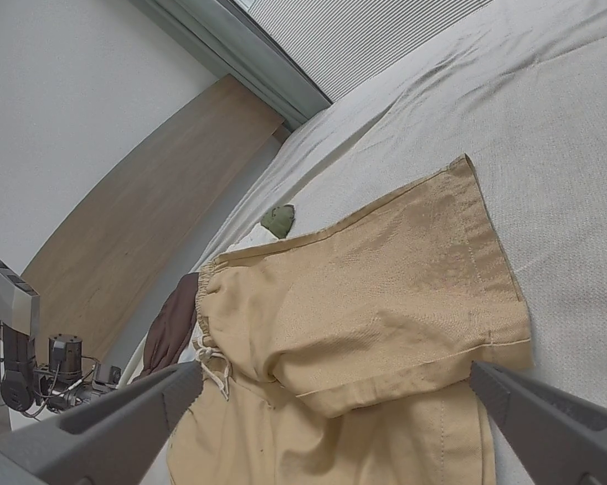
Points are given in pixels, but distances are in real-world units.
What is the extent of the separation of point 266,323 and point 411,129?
367 millimetres

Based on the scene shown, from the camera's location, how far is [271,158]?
1.447 m

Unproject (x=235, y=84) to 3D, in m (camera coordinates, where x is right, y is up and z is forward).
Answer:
(-0.361, 0.797, 1.333)

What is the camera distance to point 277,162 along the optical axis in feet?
3.776

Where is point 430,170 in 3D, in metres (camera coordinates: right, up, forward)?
(0.152, 0.086, 0.317)

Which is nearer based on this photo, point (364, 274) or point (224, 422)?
point (364, 274)

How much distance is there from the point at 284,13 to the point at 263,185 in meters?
0.825

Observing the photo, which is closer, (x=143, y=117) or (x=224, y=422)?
(x=224, y=422)

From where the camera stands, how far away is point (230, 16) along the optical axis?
1063mm

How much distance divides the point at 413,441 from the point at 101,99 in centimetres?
147.1

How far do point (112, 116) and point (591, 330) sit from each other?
1466mm

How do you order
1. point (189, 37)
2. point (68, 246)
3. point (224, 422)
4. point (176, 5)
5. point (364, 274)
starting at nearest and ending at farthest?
point (364, 274)
point (224, 422)
point (68, 246)
point (176, 5)
point (189, 37)

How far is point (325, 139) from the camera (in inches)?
32.93

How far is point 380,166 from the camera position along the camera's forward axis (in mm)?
427

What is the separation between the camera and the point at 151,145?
3.525ft

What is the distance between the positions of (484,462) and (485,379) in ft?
0.240

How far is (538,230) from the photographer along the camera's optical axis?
16.4 centimetres

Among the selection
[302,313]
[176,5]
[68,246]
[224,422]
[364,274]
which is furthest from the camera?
[176,5]

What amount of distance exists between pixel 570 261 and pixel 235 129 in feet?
4.485

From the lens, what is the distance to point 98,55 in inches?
40.09

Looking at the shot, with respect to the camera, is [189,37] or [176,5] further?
[189,37]

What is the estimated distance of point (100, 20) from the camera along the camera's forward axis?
1.025 metres

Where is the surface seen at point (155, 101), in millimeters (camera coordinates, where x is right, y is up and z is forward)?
(-696, 632, 1165)
